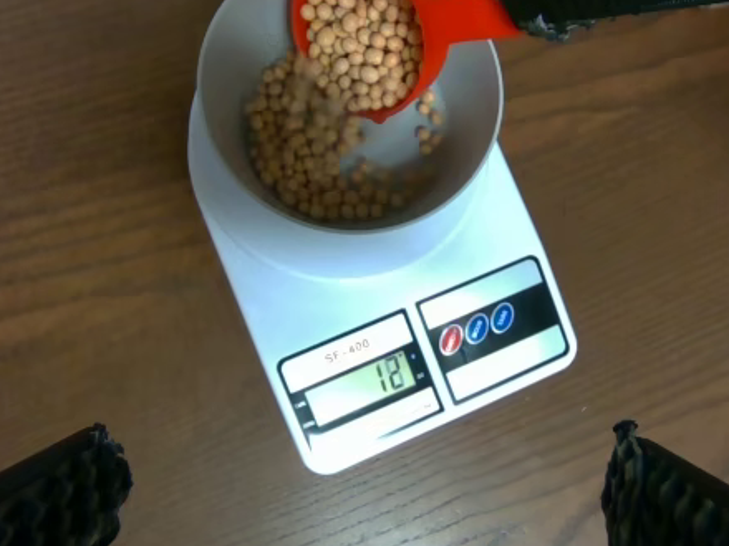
The spot at (242, 457) — depth? Answer in centimeters. Number only.
27.0
What's the camera depth reading for the spot at (463, 17)? Answer in centimeters. Number only.
17.6
Who's farther from the camera here, the spot at (53, 462) or the spot at (645, 90)?
spot at (645, 90)
